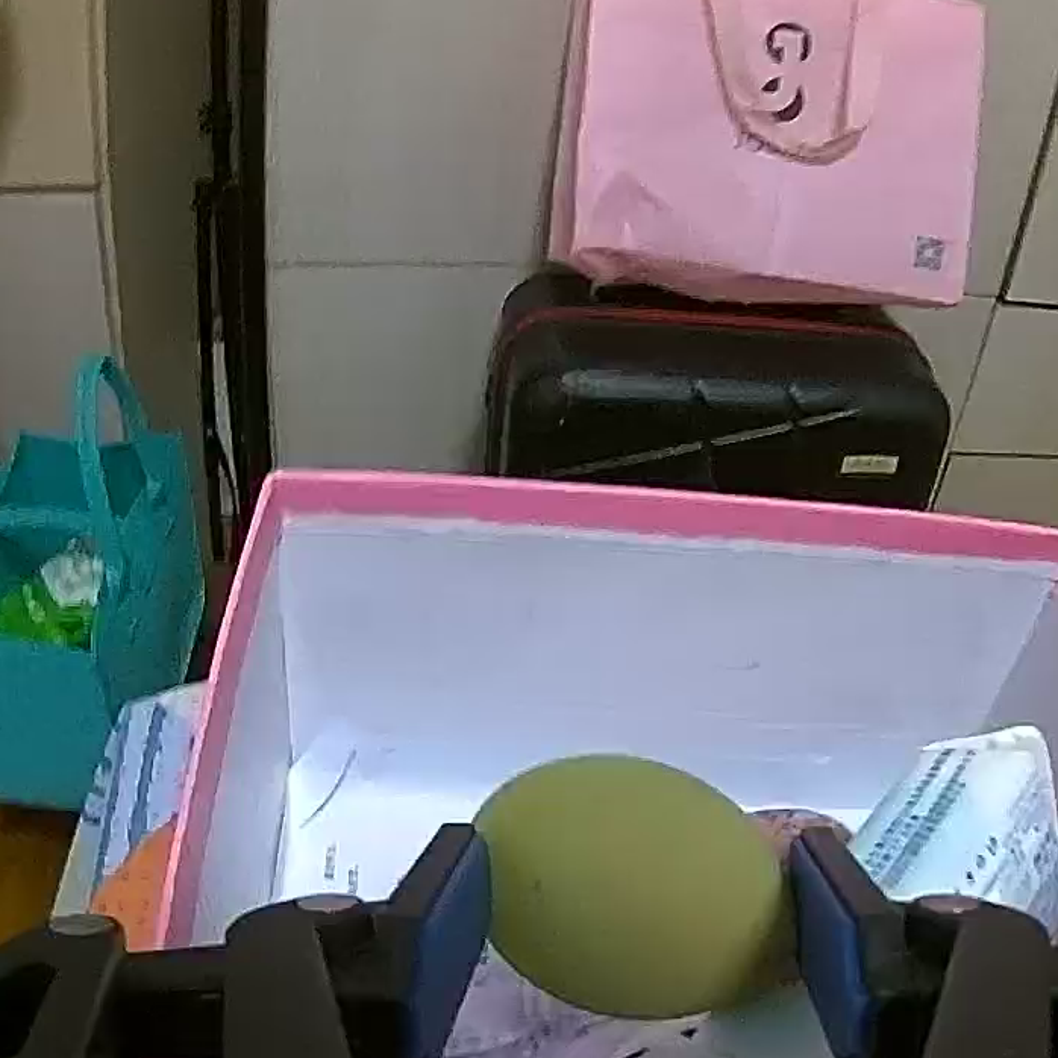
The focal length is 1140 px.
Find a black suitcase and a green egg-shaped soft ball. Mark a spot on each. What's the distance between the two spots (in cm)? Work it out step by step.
Black suitcase: at (643, 388), depth ≈ 81.8 cm
Green egg-shaped soft ball: at (643, 901), depth ≈ 15.3 cm
Difference in the image plane ≈ 18.9 cm
Depth difference = 81.8 − 15.3 = 66.5 cm
Total distance = √(difference in the image plane² + depth difference²) = √(18.9² + 66.5²) = 69.1 cm
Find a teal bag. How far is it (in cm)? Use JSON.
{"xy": [20, 716], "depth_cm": 76.8}
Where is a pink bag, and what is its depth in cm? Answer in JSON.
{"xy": [769, 128], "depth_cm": 79.7}
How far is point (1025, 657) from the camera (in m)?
0.295
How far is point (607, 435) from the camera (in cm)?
83.0
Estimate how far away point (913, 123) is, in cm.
81.0
